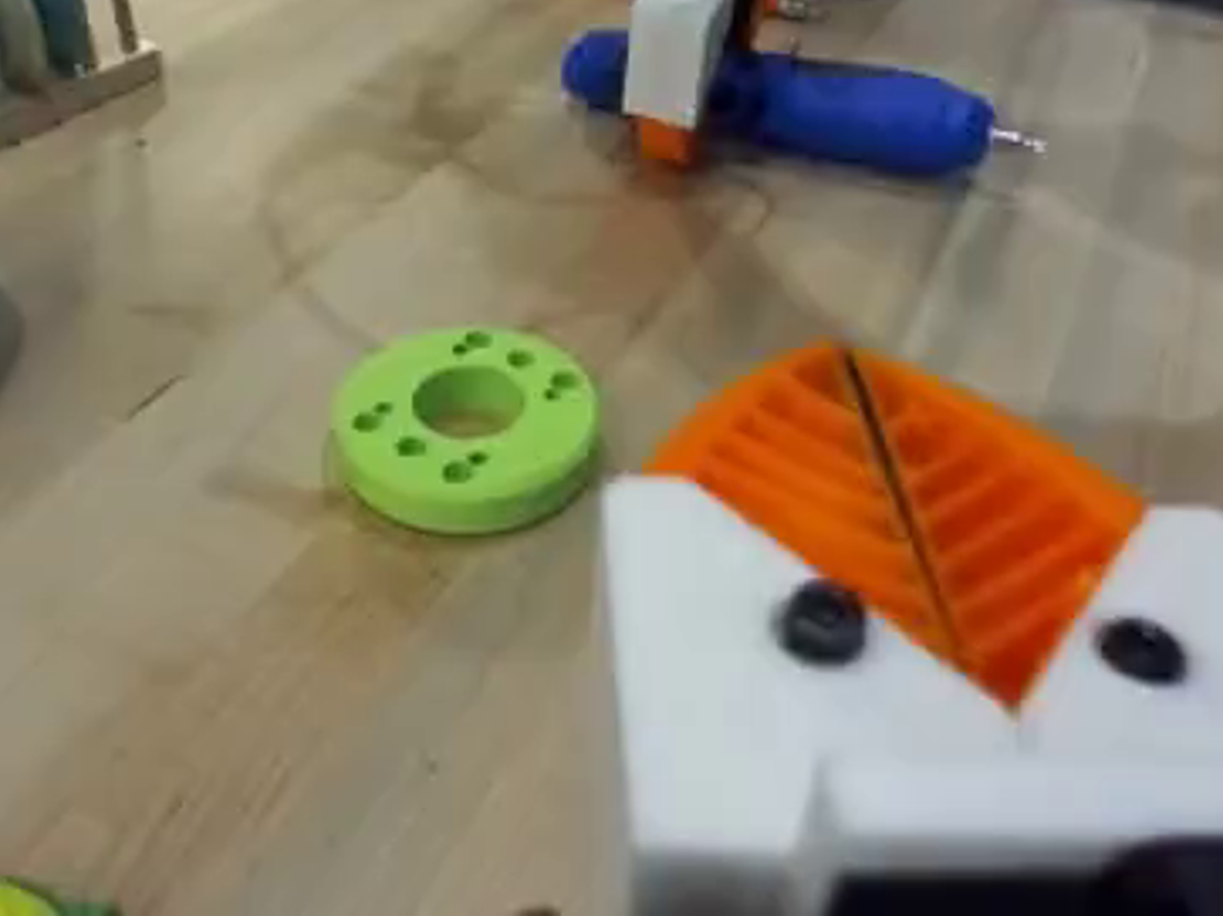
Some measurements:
Q: distance between the green disc at 467,407 and the screwdriver at 903,123?
A: 127 millimetres B: 261 millimetres

B

How broad is the green disc at 467,407?
A: 185 millimetres B: 86 millimetres C: 40 millimetres D: 398 millimetres

B

